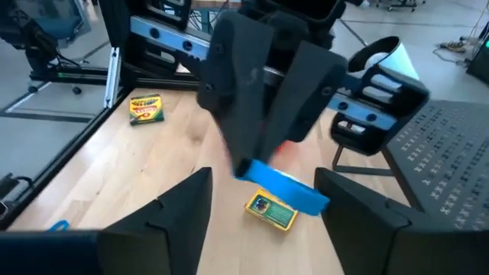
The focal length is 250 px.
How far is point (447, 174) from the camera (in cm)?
24.0
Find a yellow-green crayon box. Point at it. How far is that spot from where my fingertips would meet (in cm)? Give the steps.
Where the fingertips would meet: pixel (267, 179), depth ≈ 10.9 cm
Yellow-green crayon box: pixel (145, 105), depth ≈ 58.9 cm
Ahead = object depth − fingertip depth = 58.9 − 10.9 = 48.0 cm
Right of the fingertips ≈ -24.4 cm
Down from the fingertips ≈ -9.2 cm
Total distance = √(ahead² + right² + down²) = √(48.0² + (-24.4)² + (-9.2)²) = 54.6 cm
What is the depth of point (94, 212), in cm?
36.8
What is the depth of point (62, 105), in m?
2.016
